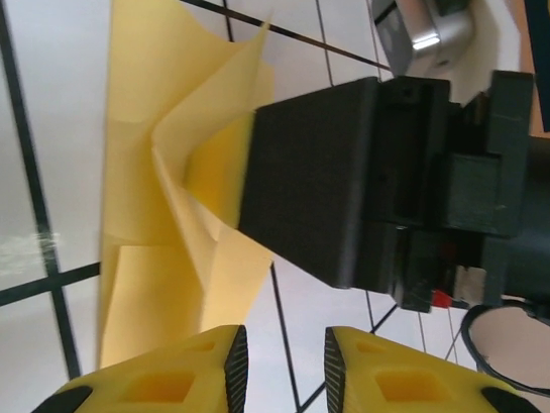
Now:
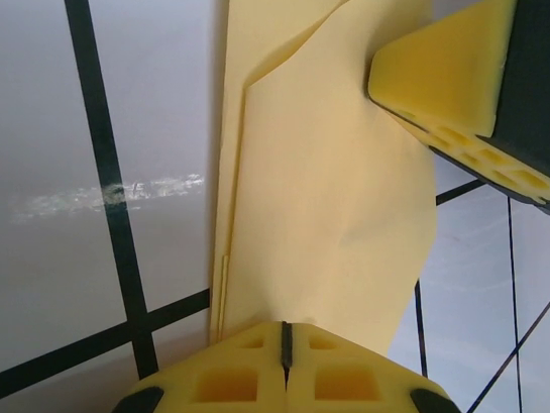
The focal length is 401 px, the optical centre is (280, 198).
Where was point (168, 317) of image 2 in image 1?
[75, 277]
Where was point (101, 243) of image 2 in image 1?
[28, 224]
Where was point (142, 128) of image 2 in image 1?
[56, 153]
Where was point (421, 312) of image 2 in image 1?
[279, 293]
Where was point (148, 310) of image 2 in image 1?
[61, 271]
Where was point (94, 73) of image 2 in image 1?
[23, 118]
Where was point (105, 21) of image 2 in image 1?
[30, 87]
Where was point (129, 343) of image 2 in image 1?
[48, 292]
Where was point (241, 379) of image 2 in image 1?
on the gripper
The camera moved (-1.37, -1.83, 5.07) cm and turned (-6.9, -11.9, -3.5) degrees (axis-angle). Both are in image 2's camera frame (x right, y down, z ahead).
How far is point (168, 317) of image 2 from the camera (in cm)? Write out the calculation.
In image 1: (75, 277)
Lens distortion: small
Corrected for the turn = (75, 277) rotated by (6.9, 11.9, 3.5) degrees = (171, 214)
Shift in y = 214 - 317 = -103 px
Pixels from centre = 214 - 198 = 16 px
Depth = (focal length * move down - pixels from centre * move ahead) / shift = (401 * (-1.83) - 16 * 5.07) / (-103) = (-733.83 - 81.12) / (-103) = -814.95 / (-103) = 7.9 cm
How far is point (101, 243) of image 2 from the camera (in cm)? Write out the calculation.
In image 1: (28, 224)
Lens distortion: small
Corrected for the turn = (28, 224) rotated by (6.9, 11.9, 3.5) degrees = (132, 164)
Shift in y = 164 - 243 = -79 px
Pixels from centre = 164 - 198 = -34 px
Depth = (focal length * move down - pixels from centre * move ahead) / shift = (401 * (-1.83) - (-34) * 5.07) / (-79) = (-733.83 - (-172.38)) / (-79) = -561.45 / (-79) = 7.1 cm
